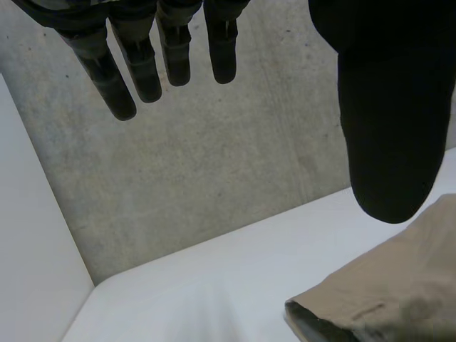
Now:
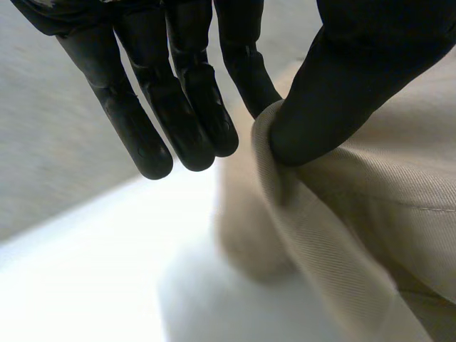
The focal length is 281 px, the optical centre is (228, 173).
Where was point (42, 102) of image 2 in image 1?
[227, 140]
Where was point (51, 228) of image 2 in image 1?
[222, 244]
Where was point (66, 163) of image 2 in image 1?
[235, 191]
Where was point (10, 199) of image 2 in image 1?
[191, 215]
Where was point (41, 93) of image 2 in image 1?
[227, 134]
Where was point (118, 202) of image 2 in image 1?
[280, 231]
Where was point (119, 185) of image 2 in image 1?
[271, 215]
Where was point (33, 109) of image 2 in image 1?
[220, 146]
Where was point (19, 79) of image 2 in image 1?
[215, 122]
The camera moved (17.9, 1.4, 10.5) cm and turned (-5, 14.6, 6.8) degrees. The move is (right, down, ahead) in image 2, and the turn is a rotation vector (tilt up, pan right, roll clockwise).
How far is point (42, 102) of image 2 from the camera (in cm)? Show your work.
Same point in image 1: (227, 140)
Lens distortion: small
With the camera's turn undone = (227, 140) rotated by (5, -14.6, -6.8) degrees = (148, 118)
Disparity in x = 148 - 42 = 106 px
Pixels from centre = 148 - 228 = -80 px
Depth = (focal length * move right - pixels from centre * move ahead) / disparity = (281 * 17.9 - (-80) * 10.5) / 106 = (5029.9 - (-840)) / 106 = 5869.9 / 106 = 55.4 cm
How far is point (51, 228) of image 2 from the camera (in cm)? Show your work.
Same point in image 1: (222, 244)
Lens distortion: small
With the camera's turn undone = (222, 244) rotated by (5, -14.6, -6.8) degrees = (157, 225)
Disparity in x = 157 - 51 = 106 px
Pixels from centre = 157 - 228 = -71 px
Depth = (focal length * move right - pixels from centre * move ahead) / disparity = (281 * 17.9 - (-71) * 10.5) / 106 = (5029.9 - (-745.5)) / 106 = 5775.4 / 106 = 54.5 cm
